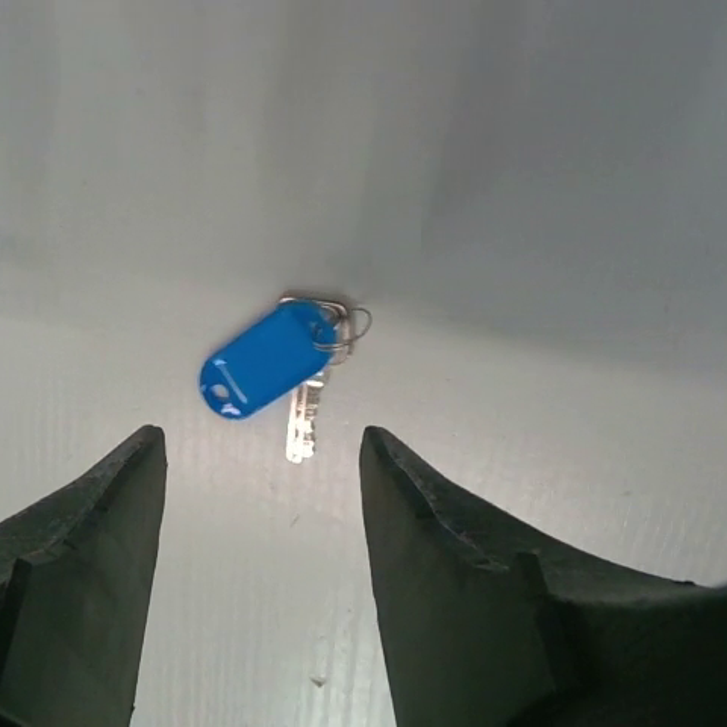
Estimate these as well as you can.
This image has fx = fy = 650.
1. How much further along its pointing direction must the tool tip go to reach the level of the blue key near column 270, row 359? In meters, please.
0.042 meters
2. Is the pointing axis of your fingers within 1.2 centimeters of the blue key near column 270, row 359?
no
